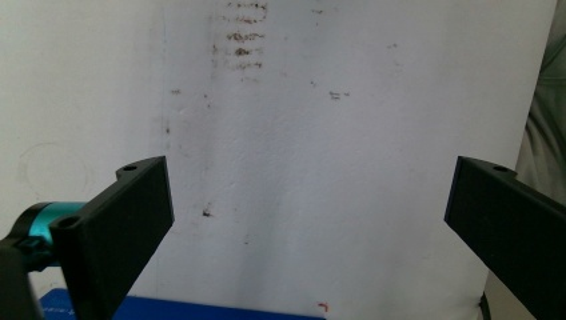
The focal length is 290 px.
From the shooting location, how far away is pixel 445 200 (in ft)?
0.813

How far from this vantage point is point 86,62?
223mm

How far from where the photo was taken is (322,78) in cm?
22.9

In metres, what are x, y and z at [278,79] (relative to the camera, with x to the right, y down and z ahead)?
(-0.004, -0.064, 0.228)

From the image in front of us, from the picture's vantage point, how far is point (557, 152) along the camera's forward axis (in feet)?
1.132

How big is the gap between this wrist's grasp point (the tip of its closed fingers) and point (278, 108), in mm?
129

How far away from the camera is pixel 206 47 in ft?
0.731

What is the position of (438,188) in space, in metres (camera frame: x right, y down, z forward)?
(0.132, 0.024, 0.246)

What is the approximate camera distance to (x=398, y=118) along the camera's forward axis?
0.235m

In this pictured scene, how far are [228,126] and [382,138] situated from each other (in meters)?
0.125

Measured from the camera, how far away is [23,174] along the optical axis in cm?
23.6

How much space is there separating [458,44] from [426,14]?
0.116ft

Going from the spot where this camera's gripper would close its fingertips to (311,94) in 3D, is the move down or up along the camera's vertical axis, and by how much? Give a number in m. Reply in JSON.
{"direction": "up", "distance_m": 0.060}

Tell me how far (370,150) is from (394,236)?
0.080m

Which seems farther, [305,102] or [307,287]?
[307,287]

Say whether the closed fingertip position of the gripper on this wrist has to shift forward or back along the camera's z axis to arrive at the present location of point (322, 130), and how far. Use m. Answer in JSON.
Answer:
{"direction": "forward", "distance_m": 0.122}

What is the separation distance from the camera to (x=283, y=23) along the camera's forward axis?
0.221m

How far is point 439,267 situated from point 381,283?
5.4cm

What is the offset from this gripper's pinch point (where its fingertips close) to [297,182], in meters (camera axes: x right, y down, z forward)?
(0.002, 0.011, 0.129)

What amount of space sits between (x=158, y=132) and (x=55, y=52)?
9.7 cm

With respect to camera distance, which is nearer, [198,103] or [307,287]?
[198,103]

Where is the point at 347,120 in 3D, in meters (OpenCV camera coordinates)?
(0.052, -0.032, 0.235)

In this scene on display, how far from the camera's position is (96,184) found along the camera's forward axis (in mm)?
239

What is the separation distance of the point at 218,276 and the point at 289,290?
0.064 meters
